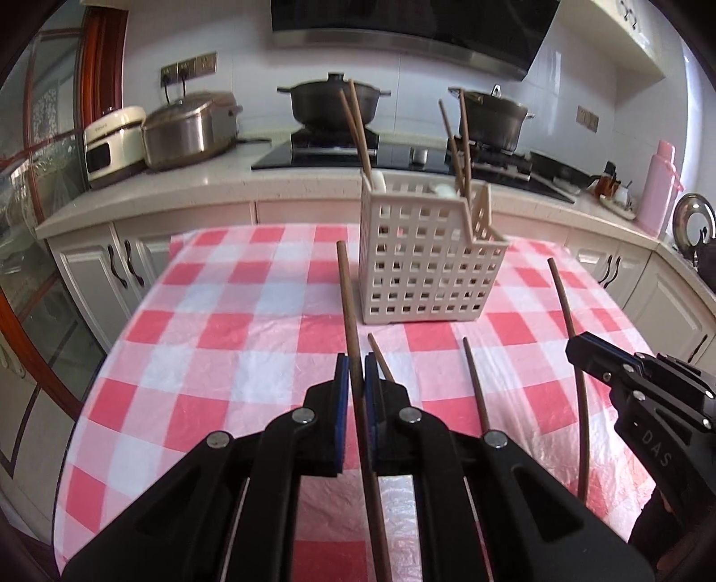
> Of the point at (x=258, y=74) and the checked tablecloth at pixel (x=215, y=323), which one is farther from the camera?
the point at (x=258, y=74)
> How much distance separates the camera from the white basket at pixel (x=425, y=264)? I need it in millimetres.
roughly 252 millimetres
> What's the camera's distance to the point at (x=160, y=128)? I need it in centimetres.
roughly 47.5 centimetres
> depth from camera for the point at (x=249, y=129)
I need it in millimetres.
roughly 845 millimetres
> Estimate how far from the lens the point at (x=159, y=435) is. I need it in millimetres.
roughly 172 millimetres
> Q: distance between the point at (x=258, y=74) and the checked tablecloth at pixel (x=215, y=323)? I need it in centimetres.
roughly 94.6 centimetres
